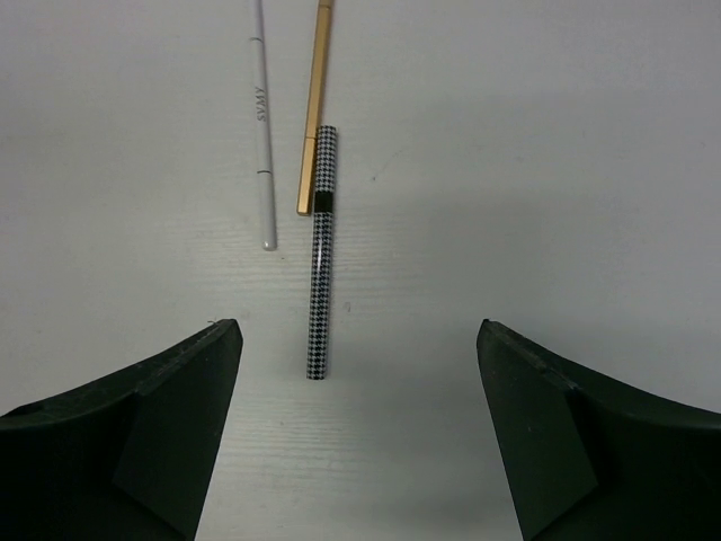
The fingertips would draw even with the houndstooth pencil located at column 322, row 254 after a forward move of 2.7 in.
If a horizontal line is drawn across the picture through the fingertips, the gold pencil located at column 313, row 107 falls above it.
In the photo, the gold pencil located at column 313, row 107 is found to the left of the gripper.
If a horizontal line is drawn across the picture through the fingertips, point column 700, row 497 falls below it.
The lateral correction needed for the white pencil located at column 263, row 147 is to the left.
